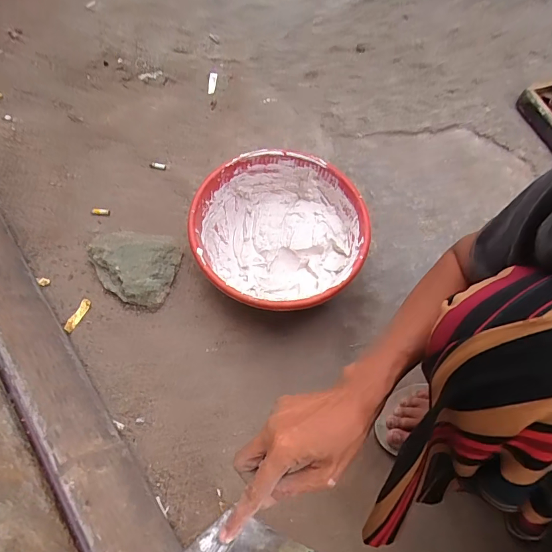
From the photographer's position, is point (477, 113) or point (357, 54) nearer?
point (477, 113)

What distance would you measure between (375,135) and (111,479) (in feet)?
2.36

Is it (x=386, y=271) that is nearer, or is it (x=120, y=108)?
(x=386, y=271)

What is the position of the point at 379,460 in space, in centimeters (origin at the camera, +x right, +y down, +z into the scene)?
(13.9, 24.7, 52.3)

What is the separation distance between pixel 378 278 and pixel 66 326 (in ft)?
1.60

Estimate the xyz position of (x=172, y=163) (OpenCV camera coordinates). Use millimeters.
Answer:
(-192, -208, 723)

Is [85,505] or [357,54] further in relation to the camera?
[357,54]

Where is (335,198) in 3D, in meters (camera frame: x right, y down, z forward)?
(0.096, -0.126, 0.633)

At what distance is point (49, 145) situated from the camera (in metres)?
0.73

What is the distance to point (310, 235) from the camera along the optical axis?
63.2 centimetres

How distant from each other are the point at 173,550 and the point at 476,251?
440 millimetres

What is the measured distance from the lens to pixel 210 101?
0.80 m

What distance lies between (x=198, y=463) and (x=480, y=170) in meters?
0.72

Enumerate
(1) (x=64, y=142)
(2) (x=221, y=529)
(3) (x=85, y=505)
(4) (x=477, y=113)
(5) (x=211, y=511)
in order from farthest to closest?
(4) (x=477, y=113)
(1) (x=64, y=142)
(5) (x=211, y=511)
(3) (x=85, y=505)
(2) (x=221, y=529)

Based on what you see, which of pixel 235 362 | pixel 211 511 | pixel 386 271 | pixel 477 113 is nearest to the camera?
pixel 211 511

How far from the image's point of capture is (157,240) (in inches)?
24.23

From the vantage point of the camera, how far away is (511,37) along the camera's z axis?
93.1 centimetres

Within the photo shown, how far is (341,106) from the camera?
0.81 m

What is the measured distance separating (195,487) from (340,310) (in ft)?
1.04

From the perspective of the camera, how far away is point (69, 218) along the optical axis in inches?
26.15

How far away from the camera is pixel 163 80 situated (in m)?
0.83

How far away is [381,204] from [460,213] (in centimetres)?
14.3

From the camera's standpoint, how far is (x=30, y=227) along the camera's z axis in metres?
0.65
